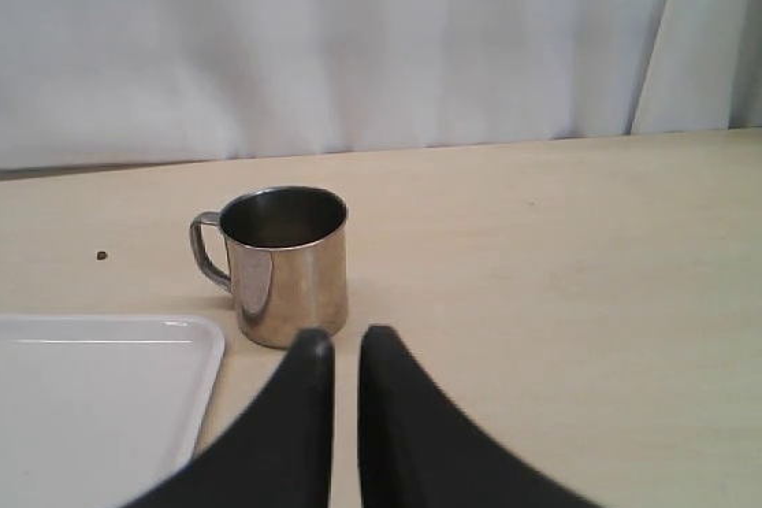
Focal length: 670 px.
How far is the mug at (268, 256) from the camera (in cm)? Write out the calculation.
Real size ≈ 10.4 cm
Edges: (268, 189), (268, 345)
Size in the image = 345 - 189 = 156 px
Distance = focal length × real size / size in the image = 670 × 10.4 / 156 = 44.7 cm
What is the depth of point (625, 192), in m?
0.604
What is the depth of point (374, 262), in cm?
52.0
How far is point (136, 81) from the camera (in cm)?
65.2
